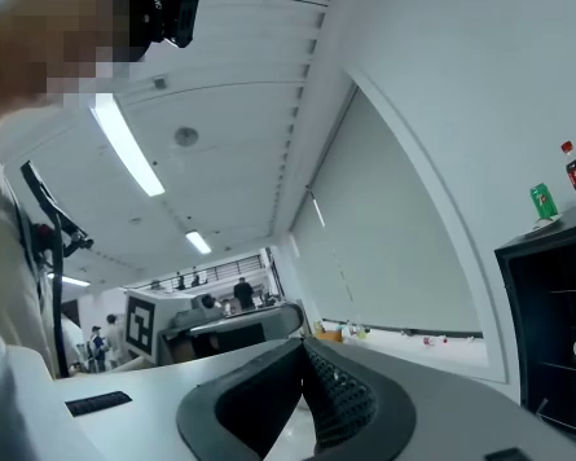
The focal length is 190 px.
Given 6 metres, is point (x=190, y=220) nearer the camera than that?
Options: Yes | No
Yes
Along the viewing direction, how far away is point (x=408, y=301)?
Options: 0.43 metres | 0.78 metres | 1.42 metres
1.42 metres
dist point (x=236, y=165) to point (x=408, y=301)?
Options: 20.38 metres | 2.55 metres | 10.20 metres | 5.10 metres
2.55 metres
